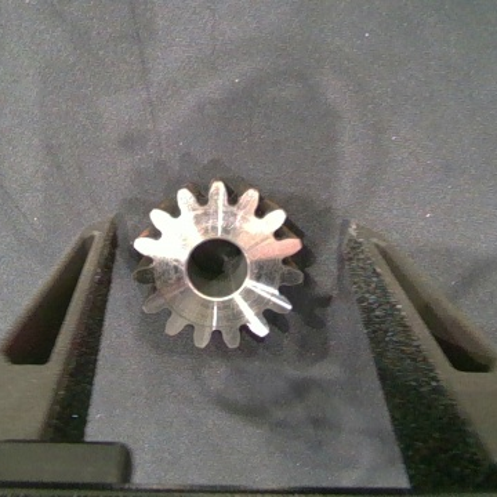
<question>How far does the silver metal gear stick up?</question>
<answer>Approximately 21mm</answer>
